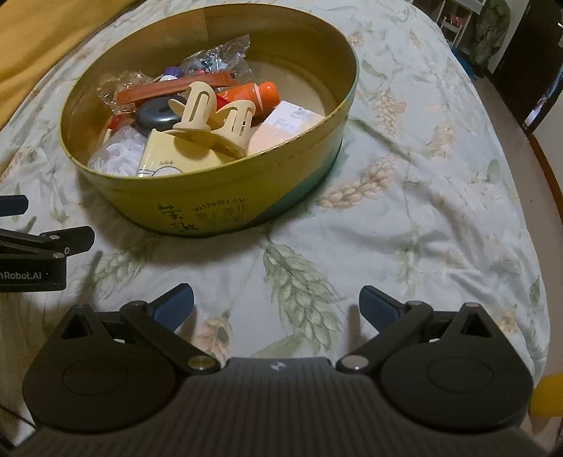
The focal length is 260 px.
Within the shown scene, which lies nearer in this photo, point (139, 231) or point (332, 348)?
point (332, 348)

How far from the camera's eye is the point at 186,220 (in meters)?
0.170

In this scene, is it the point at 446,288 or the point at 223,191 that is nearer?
the point at 223,191

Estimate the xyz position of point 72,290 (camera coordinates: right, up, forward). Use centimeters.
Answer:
(-17.5, -5.7, 16.6)

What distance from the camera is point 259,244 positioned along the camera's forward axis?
0.625 feet

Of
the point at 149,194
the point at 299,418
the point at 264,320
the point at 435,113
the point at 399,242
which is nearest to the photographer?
the point at 299,418

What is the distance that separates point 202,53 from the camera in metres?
0.258

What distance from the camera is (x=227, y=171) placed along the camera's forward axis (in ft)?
0.427

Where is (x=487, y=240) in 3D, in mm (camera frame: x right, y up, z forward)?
(185, -15, 177)

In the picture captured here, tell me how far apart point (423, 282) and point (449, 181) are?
95 millimetres

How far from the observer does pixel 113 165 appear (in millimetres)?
190

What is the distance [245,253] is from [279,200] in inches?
1.79

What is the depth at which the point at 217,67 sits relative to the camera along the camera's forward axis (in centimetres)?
25.1

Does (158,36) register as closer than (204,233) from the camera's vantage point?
No

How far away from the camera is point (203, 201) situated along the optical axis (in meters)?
0.150

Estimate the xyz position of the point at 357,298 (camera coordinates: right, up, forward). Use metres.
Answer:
(0.055, -0.052, 0.172)

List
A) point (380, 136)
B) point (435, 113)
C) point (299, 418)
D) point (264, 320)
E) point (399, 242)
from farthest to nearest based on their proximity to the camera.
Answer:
1. point (435, 113)
2. point (380, 136)
3. point (399, 242)
4. point (264, 320)
5. point (299, 418)

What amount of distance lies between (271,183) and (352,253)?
0.079 metres

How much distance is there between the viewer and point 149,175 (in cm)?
15.2

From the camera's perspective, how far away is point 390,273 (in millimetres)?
181

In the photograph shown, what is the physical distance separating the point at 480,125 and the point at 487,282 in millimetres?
245

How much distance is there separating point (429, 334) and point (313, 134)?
0.389 feet

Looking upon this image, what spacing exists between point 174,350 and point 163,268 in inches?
5.31
